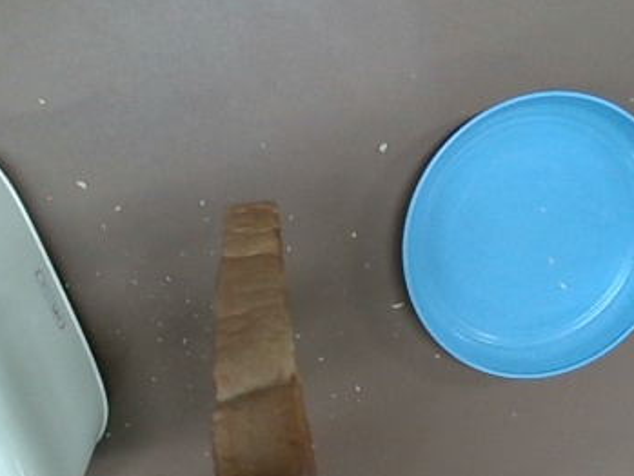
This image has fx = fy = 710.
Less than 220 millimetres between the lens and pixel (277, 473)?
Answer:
yes
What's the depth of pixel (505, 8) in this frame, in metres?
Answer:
It's roughly 0.466 metres from the lens.
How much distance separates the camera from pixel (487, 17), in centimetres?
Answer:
46.6 centimetres, roughly.
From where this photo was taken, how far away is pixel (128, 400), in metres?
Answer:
Pixel (128, 400) sits about 0.485 metres away.
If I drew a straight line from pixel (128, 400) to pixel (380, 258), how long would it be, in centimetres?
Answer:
My estimate is 20.2 centimetres.
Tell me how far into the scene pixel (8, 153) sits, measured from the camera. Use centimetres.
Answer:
About 44.2 centimetres.
